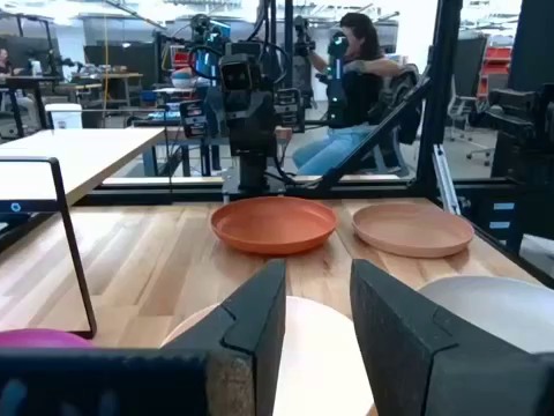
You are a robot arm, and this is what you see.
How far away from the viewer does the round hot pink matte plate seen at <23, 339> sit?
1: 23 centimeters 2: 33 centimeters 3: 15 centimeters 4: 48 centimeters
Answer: 2
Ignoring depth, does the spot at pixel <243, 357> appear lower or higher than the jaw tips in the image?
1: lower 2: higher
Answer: 1
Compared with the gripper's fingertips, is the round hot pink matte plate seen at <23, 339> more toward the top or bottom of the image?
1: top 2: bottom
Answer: 2
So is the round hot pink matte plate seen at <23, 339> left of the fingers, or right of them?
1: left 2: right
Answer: 1
